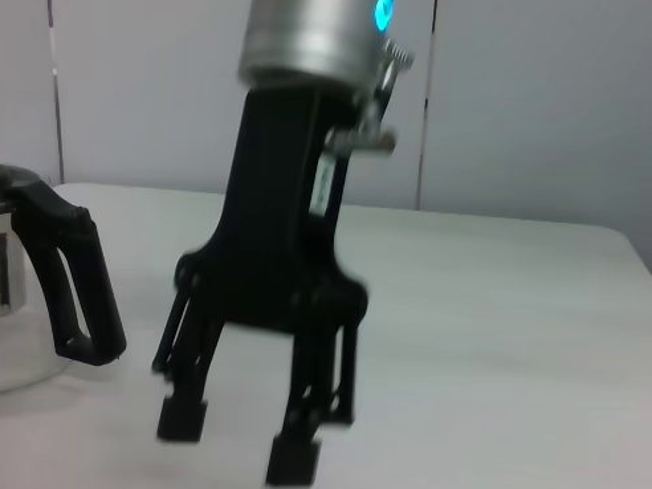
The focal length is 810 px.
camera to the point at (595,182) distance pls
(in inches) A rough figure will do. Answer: 33 inches
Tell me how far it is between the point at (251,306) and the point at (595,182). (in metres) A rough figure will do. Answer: 0.61 metres
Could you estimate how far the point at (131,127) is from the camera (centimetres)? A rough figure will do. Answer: 86 centimetres
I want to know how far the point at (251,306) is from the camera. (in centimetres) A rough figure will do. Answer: 32 centimetres
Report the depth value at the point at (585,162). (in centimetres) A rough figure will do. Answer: 83 centimetres
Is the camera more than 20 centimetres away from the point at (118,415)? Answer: yes
